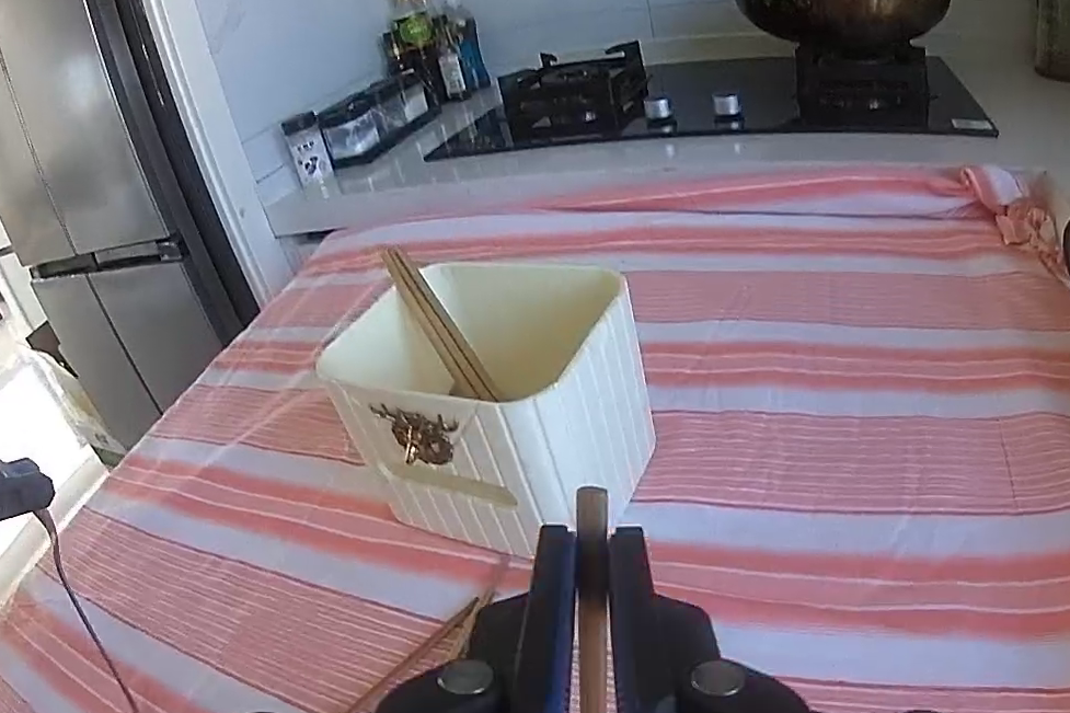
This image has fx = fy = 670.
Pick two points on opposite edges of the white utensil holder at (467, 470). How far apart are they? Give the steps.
Real size ≈ 17.5 cm
Edges: (367, 463), (636, 335)
Size in pixels = √((636 − 367)² + (463 − 335)²) = 298 px
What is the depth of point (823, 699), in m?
0.274
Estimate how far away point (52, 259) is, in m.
1.154
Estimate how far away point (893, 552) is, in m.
0.329
